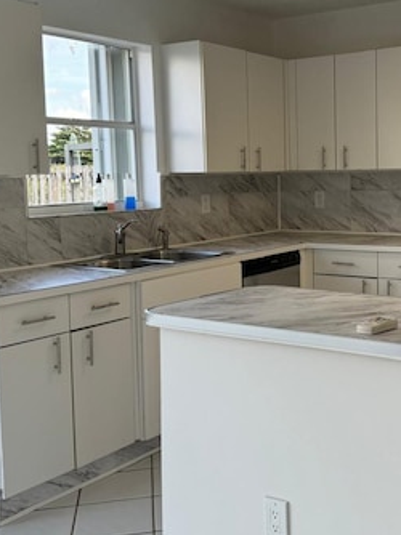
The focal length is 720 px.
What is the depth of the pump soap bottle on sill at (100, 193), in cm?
409.8
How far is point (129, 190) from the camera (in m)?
4.270
